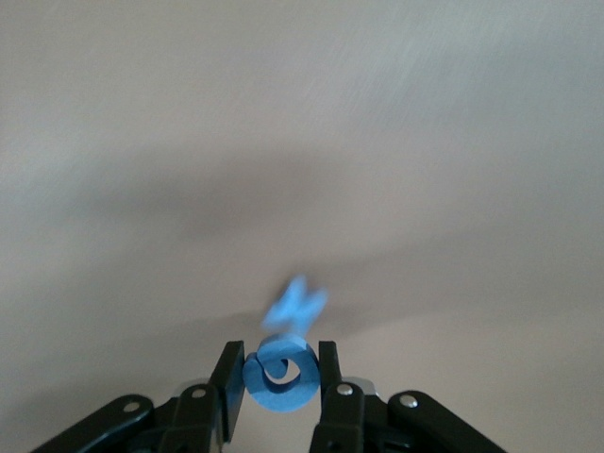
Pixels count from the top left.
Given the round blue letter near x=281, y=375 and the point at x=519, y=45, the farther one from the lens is the point at x=519, y=45.
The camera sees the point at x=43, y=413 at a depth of 20.9 cm.
